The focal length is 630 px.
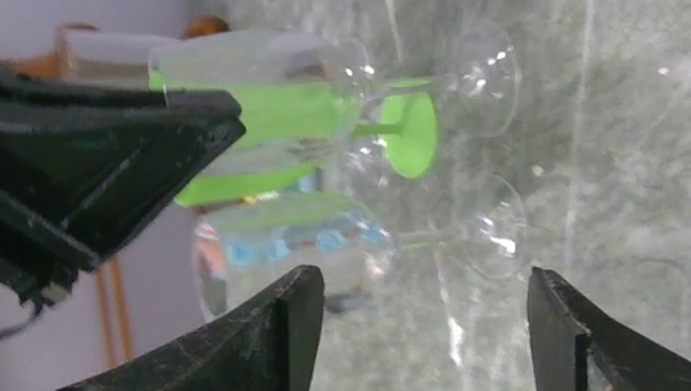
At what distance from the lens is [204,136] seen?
27.6 cm

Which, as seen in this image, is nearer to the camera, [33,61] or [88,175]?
[88,175]

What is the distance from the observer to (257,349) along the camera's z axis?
0.337ft

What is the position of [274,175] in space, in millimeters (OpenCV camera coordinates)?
(-37, -11, 355)

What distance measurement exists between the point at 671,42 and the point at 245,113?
0.202m

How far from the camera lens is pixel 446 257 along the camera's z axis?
0.443 m

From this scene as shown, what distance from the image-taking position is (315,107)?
333mm

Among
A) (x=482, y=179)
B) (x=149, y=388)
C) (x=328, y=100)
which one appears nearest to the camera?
(x=149, y=388)

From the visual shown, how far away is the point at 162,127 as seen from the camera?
267 millimetres

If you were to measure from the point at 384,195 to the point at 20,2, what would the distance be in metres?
0.633

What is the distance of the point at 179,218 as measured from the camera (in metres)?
0.900

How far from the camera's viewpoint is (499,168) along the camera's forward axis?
383mm

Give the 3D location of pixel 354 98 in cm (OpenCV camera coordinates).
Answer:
(0.6, -5.5, 35.9)

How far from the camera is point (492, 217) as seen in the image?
395 millimetres

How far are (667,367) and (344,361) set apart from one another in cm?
55.1

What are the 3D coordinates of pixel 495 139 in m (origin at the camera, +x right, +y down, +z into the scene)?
(0.094, -0.035, 0.384)

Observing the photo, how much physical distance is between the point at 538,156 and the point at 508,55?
0.065 meters

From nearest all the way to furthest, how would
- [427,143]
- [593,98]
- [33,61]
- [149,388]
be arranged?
1. [149,388]
2. [593,98]
3. [427,143]
4. [33,61]

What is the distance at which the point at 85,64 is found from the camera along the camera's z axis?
1.414 ft

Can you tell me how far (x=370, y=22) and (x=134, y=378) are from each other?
452 mm

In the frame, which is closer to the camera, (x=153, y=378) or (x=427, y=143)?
(x=153, y=378)

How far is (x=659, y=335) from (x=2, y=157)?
0.961 ft
